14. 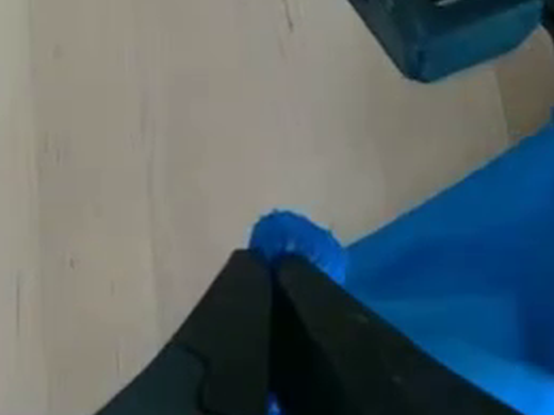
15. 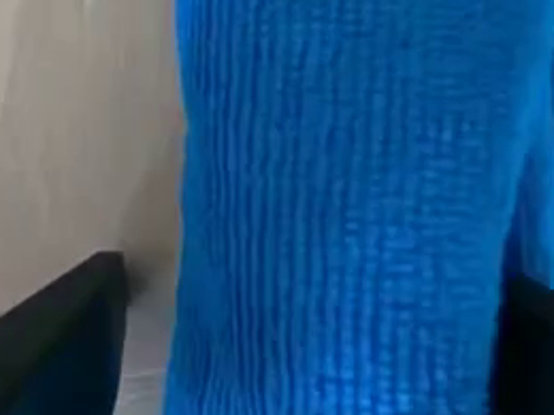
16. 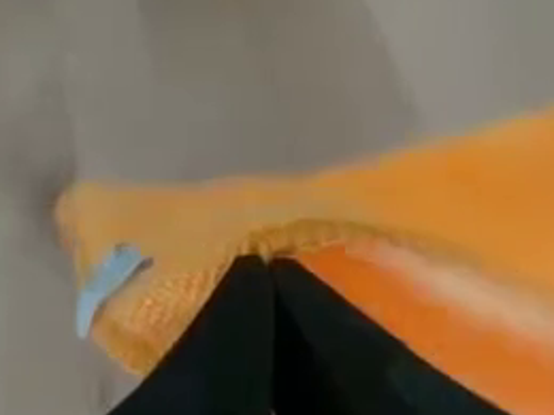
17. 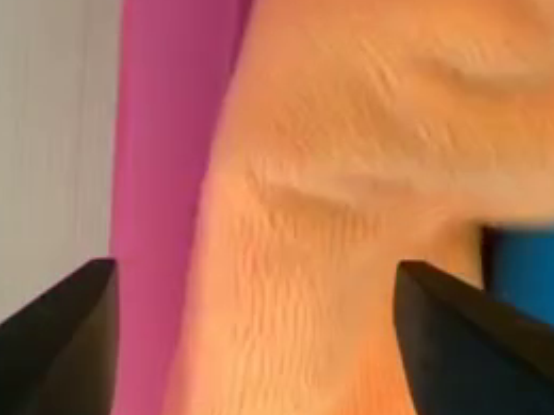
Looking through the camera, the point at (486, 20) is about 0.116m away.
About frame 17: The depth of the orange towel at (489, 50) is 0.118m.
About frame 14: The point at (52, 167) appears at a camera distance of 0.283m.
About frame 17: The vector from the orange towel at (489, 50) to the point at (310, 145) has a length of 0.033m.
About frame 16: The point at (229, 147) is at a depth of 0.273m.
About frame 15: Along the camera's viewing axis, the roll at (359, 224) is 0.085m out.
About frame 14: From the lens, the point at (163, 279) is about 0.268m away.
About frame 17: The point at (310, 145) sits 0.122m from the camera.
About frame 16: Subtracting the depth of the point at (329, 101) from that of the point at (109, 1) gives 0.051m.
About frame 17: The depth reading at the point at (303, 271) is 0.132m.
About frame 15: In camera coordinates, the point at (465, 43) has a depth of 0.088m.
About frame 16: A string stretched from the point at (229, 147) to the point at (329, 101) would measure 0.043m.
